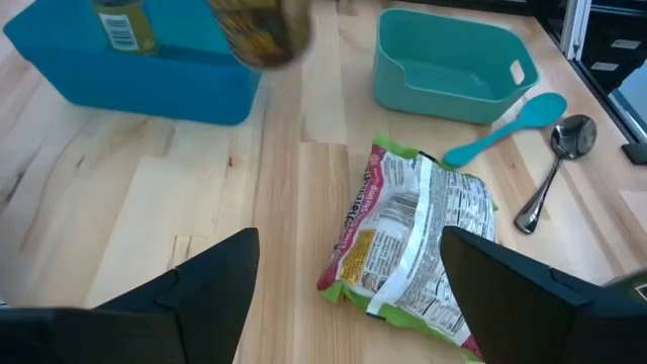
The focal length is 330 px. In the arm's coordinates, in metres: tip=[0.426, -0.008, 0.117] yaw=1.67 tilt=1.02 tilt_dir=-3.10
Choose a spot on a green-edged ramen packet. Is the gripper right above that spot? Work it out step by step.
Green-edged ramen packet: pixel (414, 238)
Going straight down, the gripper lands at: (324, 338)
Offset right in the picture ≈ 0.053 m
Offset up in the picture ≈ 0.049 m
Picture right, in the arm's axes = (cos(yaw), sin(yaw)) = (cos(1.67), sin(1.67)) = (-0.099, 0.995)
Picture up, in the arm's axes = (-sin(yaw), cos(yaw)) = (-0.995, -0.099)
Move = offset right × picture right + offset up × picture up = 0.053 × (-0.099, 0.995) + 0.049 × (-0.995, -0.099) = (-0.054, 0.048) m
Goal = tip + move = (0.426, -0.008) + (-0.054, 0.048) = (0.372, 0.040) m
Distance to move = √((-0.054)² + 0.048²) = 0.072 m
Lined up (within 0.02 m)? 0.072 ≥ 0.02, so no
